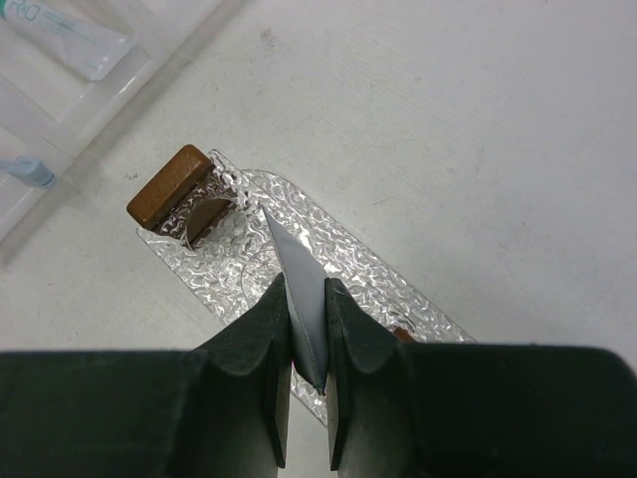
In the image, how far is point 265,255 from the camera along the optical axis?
1.007 feet

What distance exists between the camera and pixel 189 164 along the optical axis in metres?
0.244

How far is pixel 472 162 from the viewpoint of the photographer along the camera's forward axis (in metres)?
0.309

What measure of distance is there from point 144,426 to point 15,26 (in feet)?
1.494

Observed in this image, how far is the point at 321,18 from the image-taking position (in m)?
0.352

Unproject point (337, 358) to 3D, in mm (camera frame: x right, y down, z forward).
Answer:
(4, 25, 82)

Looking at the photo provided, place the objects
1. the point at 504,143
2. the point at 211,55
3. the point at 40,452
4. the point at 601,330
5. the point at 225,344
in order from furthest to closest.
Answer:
the point at 211,55, the point at 504,143, the point at 601,330, the point at 225,344, the point at 40,452

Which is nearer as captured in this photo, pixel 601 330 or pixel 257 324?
pixel 257 324

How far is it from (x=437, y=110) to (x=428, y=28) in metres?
0.079

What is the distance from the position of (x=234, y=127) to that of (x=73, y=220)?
0.527 ft

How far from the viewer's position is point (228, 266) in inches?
12.09

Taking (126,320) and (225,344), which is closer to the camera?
(225,344)

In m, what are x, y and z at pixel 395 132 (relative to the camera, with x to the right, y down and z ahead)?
(0.065, -0.086, 0.322)

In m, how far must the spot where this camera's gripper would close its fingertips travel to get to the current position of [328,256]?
0.155

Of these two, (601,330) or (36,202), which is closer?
(601,330)

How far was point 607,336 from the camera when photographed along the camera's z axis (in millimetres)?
272

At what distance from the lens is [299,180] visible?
1.055 feet

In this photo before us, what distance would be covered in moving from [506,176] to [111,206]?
32.6 cm

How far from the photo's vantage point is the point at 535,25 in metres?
0.329

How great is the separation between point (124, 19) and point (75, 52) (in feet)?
0.173

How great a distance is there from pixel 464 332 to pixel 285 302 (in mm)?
210

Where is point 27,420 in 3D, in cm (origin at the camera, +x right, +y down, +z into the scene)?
(-2.2, 1.4, 3.0)

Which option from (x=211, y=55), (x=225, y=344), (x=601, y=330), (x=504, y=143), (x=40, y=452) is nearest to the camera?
(x=40, y=452)

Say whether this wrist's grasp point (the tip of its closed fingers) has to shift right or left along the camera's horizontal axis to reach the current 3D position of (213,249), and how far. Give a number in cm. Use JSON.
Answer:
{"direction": "left", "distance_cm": 7.8}

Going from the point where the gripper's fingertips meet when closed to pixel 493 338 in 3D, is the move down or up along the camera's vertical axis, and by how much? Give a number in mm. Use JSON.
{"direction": "down", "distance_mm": 54}

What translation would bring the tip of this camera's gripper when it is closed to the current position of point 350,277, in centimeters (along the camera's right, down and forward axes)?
(2.9, 1.1, 14.9)

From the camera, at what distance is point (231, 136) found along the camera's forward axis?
1.105 feet
